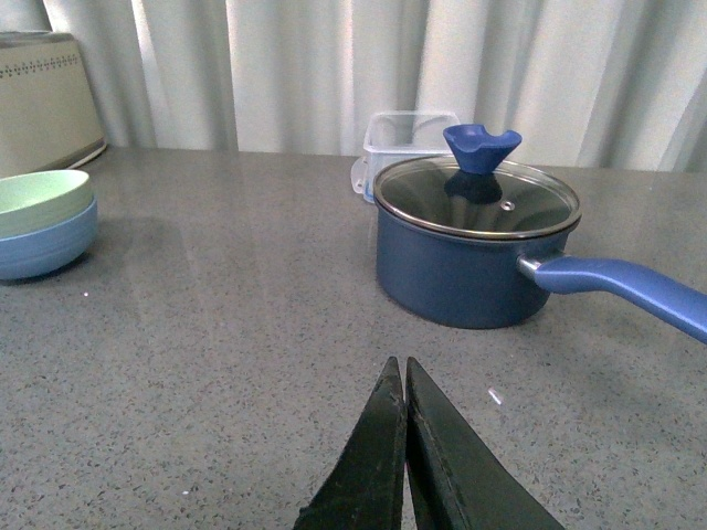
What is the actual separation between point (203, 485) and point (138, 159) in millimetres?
622

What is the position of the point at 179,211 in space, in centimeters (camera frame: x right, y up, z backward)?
(-21.6, 7.3, -54.3)

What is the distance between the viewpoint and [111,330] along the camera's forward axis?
347 mm

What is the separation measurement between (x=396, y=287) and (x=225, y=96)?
0.540 meters

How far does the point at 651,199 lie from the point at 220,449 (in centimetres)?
62.4

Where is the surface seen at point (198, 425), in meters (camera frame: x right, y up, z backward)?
(-0.096, -0.096, -0.270)

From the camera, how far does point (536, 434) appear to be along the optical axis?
268 millimetres

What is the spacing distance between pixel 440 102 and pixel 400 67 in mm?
80

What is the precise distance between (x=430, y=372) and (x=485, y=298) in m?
0.071

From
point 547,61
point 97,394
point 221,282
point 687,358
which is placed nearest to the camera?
point 97,394

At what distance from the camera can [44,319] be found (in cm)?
35.7

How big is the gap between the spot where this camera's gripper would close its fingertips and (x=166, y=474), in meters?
0.203

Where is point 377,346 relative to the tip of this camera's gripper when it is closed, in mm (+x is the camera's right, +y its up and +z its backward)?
(10, -35, -234)

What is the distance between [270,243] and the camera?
0.474 m

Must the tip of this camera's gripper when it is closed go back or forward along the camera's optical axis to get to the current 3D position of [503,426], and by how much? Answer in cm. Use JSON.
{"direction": "forward", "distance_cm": 17.2}

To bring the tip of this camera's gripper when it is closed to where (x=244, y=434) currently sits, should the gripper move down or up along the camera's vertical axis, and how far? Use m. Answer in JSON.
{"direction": "down", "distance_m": 0.077}

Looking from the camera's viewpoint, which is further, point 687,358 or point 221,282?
point 221,282

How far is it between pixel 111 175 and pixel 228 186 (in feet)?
0.622

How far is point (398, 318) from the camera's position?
0.364 m

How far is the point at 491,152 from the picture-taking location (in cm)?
33.2

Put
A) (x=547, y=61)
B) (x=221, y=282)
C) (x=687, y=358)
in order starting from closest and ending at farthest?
(x=687, y=358), (x=221, y=282), (x=547, y=61)

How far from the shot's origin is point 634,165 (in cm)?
71.5

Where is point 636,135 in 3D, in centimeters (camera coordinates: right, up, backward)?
(45.5, 21.8, -70.1)

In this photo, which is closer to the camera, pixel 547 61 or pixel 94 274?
pixel 94 274

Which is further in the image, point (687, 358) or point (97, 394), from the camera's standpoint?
point (687, 358)

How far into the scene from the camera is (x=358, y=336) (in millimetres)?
344

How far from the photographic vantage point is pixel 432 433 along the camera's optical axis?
0.243ft
